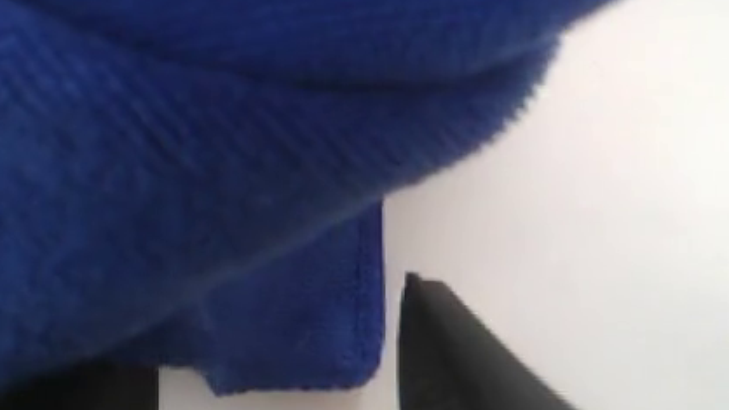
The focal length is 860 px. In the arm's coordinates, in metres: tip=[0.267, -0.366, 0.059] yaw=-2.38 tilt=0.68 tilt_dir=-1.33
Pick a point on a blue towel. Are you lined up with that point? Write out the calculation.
Blue towel: pixel (96, 21)
Spot straight below the gripper: (192, 333)
Offset right in the image ≈ -0.035 m
Offset up in the image ≈ 0.028 m
Image right, in the arm's axes = (cos(yaw), sin(yaw)) = (cos(-2.38), sin(-2.38)) = (-0.724, -0.690)
Image up, in the arm's axes = (-sin(yaw), cos(yaw)) = (0.690, -0.724)
Move = offset right × image right + offset up × image up = -0.035 × (-0.724, -0.690) + 0.028 × (0.690, -0.724) = (0.045, 0.004) m
Target = tip + move = (0.267, -0.366) + (0.045, 0.004) = (0.312, -0.362) m
Distance to move = √(0.045² + 0.004²) = 0.045 m
Lined up (within 0.02 m)? 0.045 ≥ 0.02, so no
